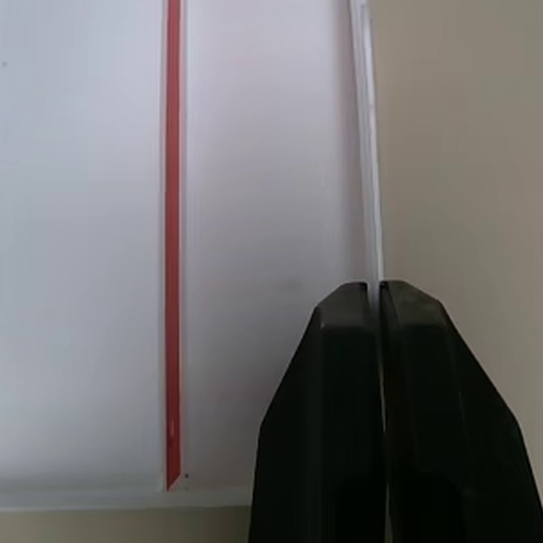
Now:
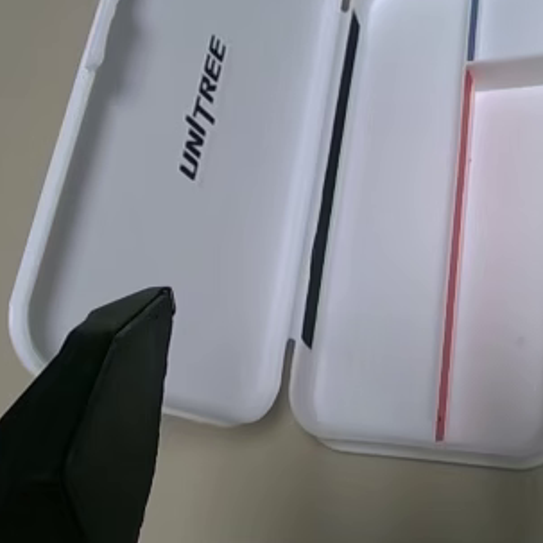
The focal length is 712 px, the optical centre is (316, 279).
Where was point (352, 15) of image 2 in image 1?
out of view
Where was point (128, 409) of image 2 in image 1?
on the gripper
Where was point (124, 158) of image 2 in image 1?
out of view
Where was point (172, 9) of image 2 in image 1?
out of view
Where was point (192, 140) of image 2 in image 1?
out of view
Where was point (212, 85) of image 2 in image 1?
out of view
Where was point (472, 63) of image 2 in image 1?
out of view
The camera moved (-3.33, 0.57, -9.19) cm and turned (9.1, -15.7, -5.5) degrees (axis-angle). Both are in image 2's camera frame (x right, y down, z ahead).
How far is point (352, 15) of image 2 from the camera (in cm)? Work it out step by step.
In image 1: out of view, so can't triangulate
Estimated depth ≈ 28.3 cm
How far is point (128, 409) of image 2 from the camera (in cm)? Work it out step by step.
In image 1: it moves with the camera, so can't triangulate
Estimated depth ≈ 10.2 cm
